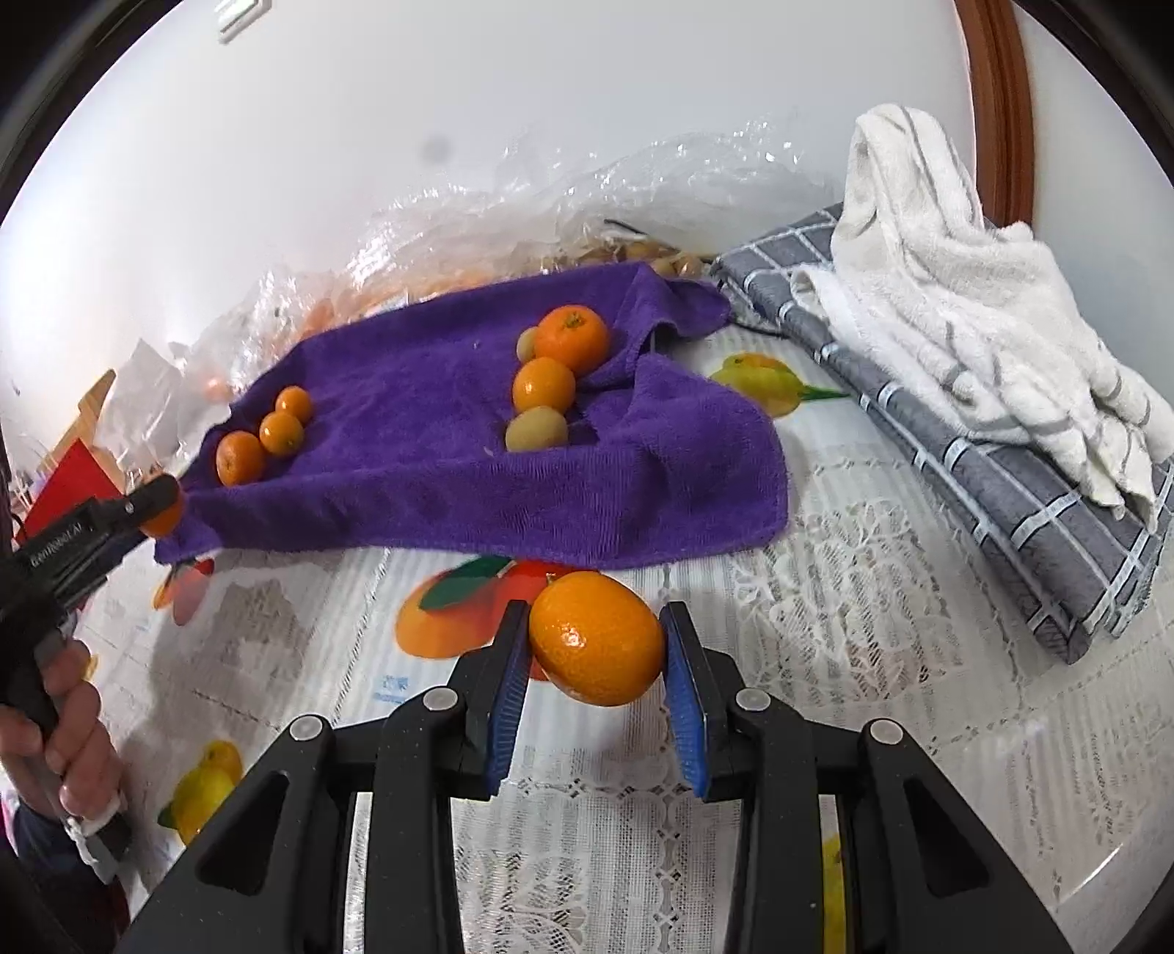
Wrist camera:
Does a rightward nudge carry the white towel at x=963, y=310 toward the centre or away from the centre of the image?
Away from the centre
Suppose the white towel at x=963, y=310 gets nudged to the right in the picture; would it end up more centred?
No
